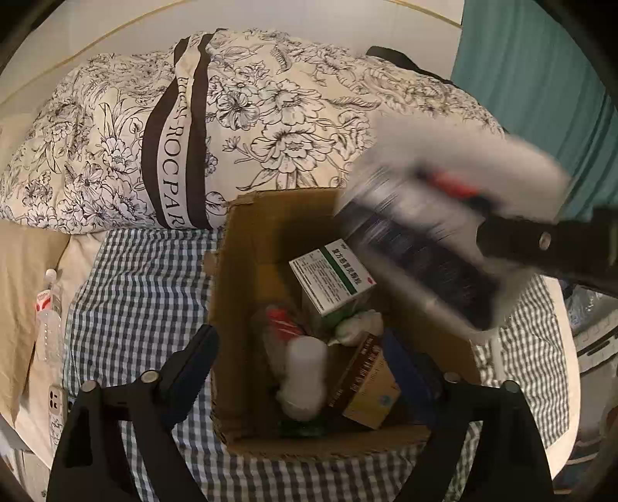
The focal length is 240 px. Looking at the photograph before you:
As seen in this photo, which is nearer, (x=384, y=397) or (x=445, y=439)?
(x=445, y=439)

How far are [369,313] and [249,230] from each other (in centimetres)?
18.2

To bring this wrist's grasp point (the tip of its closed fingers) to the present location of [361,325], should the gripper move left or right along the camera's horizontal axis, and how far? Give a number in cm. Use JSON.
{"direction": "right", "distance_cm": 7.2}

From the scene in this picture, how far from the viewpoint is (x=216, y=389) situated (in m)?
0.152

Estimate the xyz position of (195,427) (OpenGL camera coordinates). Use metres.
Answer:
(-0.135, -0.209, -0.224)

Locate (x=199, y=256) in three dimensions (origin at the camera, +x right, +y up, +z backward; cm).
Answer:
(-17.0, 1.0, -36.6)

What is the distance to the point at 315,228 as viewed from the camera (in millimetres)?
307

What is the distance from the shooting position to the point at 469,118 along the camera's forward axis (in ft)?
1.417

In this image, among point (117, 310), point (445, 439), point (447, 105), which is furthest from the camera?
point (447, 105)

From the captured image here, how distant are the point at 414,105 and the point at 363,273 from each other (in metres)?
0.451

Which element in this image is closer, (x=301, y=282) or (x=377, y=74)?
(x=301, y=282)

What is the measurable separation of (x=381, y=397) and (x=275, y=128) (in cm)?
42.3

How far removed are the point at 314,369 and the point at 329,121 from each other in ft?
1.262

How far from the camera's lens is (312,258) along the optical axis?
280 mm

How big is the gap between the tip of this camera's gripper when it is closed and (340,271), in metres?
0.148

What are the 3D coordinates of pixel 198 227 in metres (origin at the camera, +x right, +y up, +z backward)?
(-0.173, 0.058, -0.367)

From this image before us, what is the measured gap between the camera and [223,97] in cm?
32.6

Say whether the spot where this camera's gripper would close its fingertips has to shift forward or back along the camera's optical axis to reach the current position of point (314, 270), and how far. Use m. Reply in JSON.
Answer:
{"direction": "forward", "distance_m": 0.140}

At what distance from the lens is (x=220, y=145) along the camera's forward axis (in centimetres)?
33.3

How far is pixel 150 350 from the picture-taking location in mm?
281

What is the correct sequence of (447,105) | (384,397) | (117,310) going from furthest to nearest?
(447,105)
(117,310)
(384,397)

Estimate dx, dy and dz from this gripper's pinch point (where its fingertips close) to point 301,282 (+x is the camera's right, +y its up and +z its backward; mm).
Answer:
(-1, 12, -133)

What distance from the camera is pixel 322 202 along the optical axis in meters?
0.278

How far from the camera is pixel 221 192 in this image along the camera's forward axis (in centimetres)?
34.7

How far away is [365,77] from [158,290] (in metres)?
0.605

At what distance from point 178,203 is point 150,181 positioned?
62 mm

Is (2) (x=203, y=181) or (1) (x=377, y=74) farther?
(1) (x=377, y=74)
